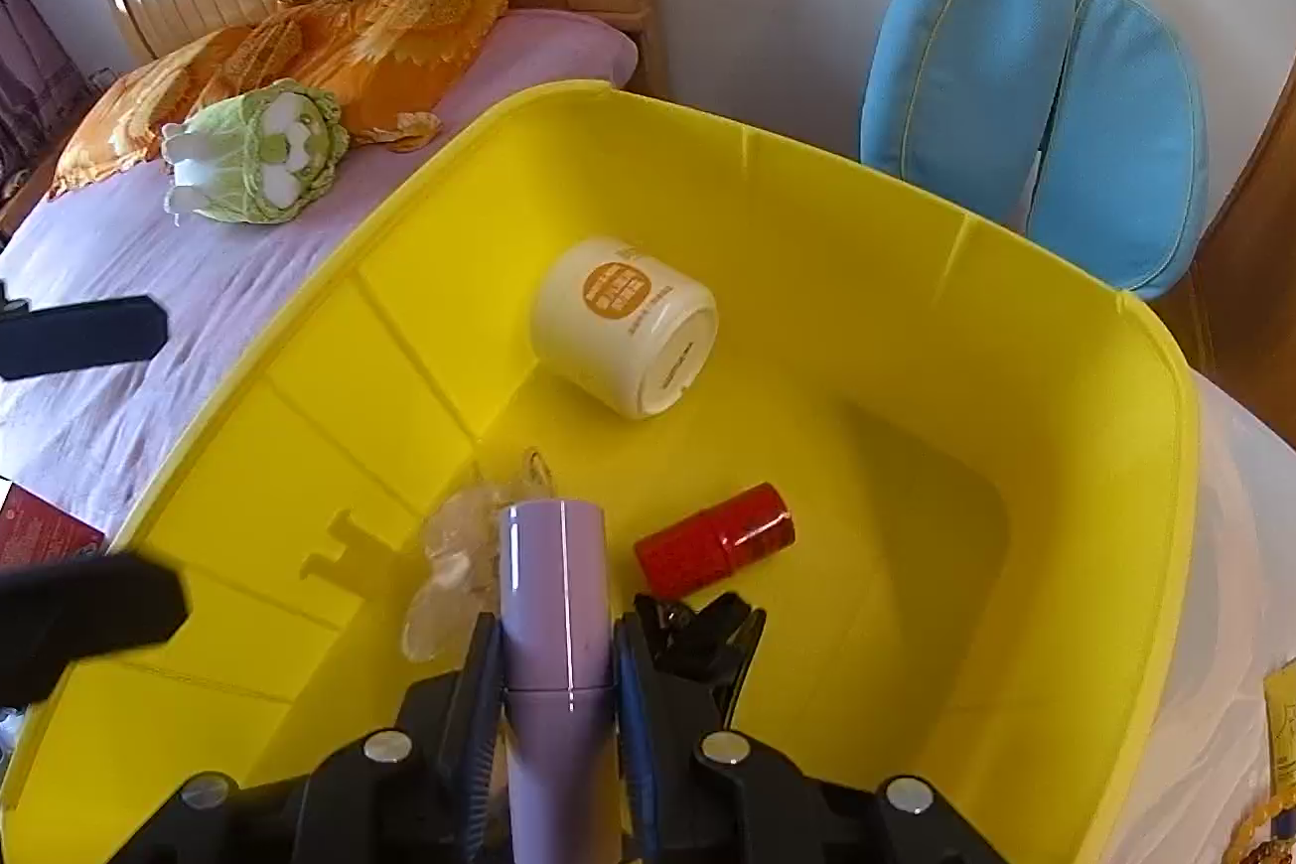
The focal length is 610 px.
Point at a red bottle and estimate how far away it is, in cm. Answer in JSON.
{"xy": [716, 553], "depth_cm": 19.9}
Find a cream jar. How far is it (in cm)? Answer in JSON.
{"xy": [627, 325], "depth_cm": 20.1}
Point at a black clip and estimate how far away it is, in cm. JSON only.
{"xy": [706, 643], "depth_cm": 17.7}
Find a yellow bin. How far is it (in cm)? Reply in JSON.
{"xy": [851, 176], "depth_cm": 14.3}
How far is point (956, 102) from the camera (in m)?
0.433
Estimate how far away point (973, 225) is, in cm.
12.8
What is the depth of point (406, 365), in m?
0.202
